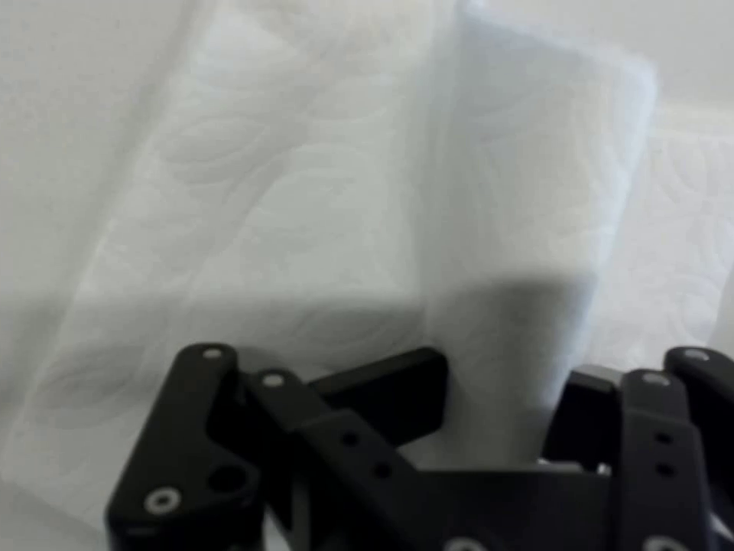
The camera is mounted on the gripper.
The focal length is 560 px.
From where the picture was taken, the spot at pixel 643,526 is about 7 centimeters away.
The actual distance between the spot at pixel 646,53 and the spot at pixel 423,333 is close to 10 centimeters.
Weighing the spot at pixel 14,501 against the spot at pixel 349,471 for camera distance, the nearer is the spot at pixel 349,471.
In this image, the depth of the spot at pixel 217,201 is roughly 14 centimeters.
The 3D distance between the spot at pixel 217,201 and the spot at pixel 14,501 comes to 11 centimeters.
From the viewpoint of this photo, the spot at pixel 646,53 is 16 centimeters away.
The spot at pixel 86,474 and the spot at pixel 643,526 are 15 centimeters apart.
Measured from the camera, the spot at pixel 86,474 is 16 centimeters away.
